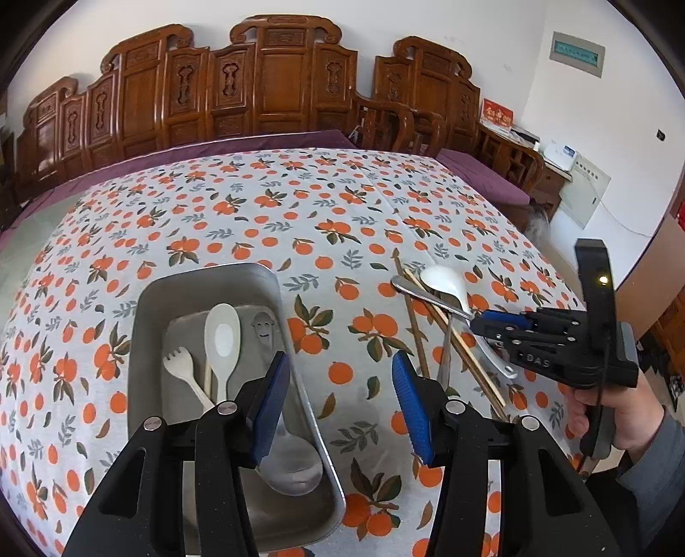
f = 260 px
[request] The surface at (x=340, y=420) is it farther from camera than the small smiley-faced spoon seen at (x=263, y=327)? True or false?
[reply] false
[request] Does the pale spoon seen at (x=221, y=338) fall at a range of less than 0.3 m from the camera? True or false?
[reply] true
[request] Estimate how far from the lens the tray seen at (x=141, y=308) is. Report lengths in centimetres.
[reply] 17 cm or so.
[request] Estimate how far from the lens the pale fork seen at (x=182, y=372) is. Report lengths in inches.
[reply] I'd say 7 in.
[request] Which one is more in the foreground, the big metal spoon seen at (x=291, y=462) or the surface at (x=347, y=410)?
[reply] The big metal spoon seen at (x=291, y=462) is in front.
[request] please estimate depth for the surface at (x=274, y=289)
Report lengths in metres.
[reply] Somewhere near 0.22 m.
